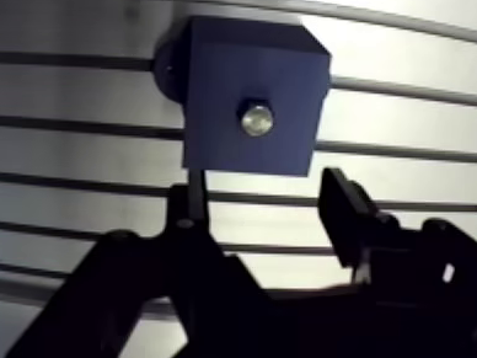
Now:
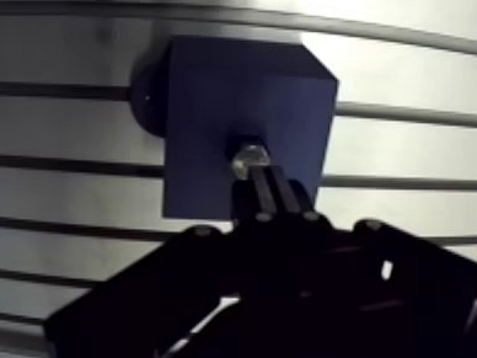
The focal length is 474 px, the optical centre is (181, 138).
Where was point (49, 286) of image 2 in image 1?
[72, 240]
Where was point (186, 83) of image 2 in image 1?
[205, 54]
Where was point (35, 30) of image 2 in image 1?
[70, 8]
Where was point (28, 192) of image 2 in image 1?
[58, 152]
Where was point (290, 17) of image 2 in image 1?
[293, 2]
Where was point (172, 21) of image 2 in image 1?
[191, 3]
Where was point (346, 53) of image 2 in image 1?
[339, 34]
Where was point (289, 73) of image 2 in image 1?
[290, 48]
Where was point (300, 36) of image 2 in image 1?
[301, 18]
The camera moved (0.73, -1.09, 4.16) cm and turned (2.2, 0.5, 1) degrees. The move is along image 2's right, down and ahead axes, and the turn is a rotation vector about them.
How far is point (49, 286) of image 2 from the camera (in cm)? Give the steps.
Match in image 1: (72, 240)
Lens distortion: too large to triangulate
Depth: about 33.9 cm
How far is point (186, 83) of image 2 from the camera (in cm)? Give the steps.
Match in image 1: (205, 54)
Lens distortion: small
Corrected for the turn = (205, 54) rotated by (-2.2, -0.5, -1) degrees = (199, 72)
Disparity in x = 199 - 186 = 13 px
Pixels from centre = 199 - 181 = 18 px
Depth = (focal length * move right - pixels from centre * move ahead) / disparity = (474 * 0.73 - 18 * 4.16) / 13 = (346.02 - 74.88) / 13 = 271.14 / 13 = 20.9 cm
